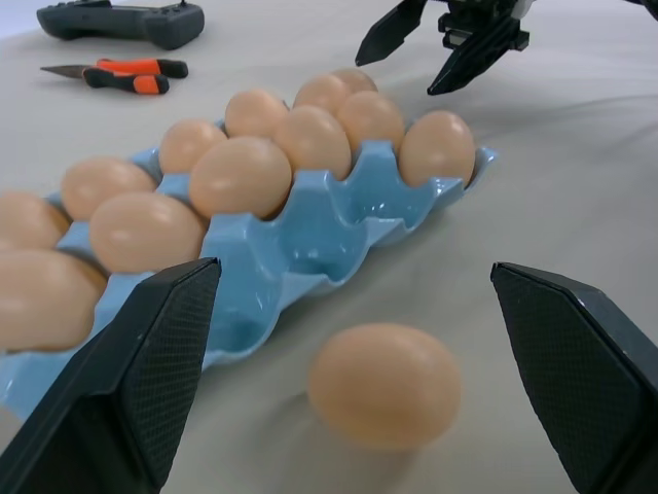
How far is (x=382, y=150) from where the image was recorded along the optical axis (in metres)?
0.202

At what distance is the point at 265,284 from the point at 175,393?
0.300ft

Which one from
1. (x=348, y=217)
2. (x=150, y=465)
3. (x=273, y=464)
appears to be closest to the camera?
(x=150, y=465)

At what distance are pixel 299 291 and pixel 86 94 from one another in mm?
359

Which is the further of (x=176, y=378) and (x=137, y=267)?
(x=137, y=267)

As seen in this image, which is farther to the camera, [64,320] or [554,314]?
[64,320]

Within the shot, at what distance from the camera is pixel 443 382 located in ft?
0.387

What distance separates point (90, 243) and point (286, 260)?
0.256 ft

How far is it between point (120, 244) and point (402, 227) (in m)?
0.114

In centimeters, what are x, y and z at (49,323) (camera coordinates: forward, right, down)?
(13.8, -9.6, 2.6)

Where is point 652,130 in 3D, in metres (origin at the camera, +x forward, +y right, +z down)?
(0.284, 0.230, -0.084)

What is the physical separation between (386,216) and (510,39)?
0.172 metres

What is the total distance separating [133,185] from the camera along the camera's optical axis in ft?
0.618

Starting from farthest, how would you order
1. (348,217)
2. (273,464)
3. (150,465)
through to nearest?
1. (348,217)
2. (273,464)
3. (150,465)

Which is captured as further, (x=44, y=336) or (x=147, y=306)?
(x=44, y=336)

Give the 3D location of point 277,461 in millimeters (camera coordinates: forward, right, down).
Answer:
(133, -17, 70)

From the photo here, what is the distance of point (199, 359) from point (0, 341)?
9.4 centimetres

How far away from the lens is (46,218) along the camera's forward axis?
7.00 inches

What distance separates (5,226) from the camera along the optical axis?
16.6 cm

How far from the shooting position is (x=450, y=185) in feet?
0.628

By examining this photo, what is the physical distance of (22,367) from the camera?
0.424ft

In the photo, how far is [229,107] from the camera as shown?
224 millimetres

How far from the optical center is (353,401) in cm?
11.8
